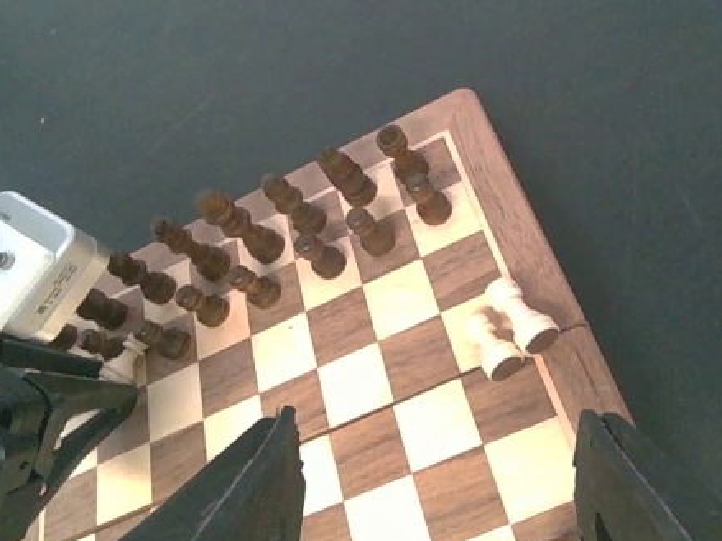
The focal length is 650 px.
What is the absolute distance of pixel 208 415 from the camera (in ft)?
1.02

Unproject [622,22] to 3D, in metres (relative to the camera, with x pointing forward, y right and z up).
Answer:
(0.327, 0.141, 0.134)

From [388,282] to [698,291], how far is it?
133mm

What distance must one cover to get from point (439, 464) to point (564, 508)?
0.05 metres

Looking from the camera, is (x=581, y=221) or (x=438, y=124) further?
(x=438, y=124)

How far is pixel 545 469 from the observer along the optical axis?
0.767 ft

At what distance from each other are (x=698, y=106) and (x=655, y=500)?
10.99 inches

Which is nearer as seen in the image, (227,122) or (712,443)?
(712,443)

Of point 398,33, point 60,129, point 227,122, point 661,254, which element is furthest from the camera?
point 60,129

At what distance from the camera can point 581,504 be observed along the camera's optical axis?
0.09m

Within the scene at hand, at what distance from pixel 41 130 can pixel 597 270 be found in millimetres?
447

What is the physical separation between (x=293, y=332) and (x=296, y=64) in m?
0.20

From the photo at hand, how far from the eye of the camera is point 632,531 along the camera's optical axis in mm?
70

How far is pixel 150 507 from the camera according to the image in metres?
0.30

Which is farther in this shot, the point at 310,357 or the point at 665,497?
the point at 310,357

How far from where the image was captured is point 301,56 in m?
0.43

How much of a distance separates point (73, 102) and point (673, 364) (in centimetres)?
47.9

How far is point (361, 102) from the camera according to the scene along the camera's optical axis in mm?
385

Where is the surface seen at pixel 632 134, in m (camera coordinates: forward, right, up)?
(0.298, 0.132, 0.066)

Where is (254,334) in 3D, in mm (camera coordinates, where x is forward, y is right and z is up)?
(317, -50, -30)

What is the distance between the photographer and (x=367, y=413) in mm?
274

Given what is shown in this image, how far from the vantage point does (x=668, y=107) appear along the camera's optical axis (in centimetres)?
29.5

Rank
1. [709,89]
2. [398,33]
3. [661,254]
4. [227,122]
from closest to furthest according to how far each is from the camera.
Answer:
1. [661,254]
2. [709,89]
3. [398,33]
4. [227,122]
